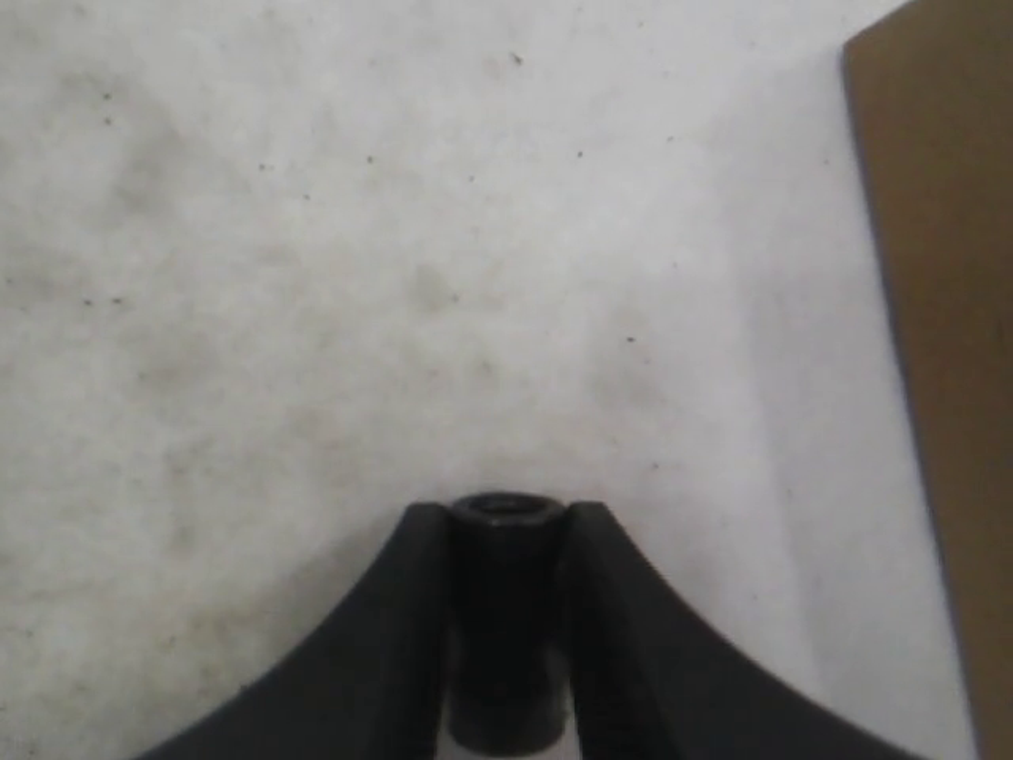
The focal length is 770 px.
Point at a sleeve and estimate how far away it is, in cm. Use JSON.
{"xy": [507, 626], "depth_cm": 10.5}
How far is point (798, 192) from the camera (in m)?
0.133
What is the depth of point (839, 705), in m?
0.138
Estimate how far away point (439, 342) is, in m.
0.119
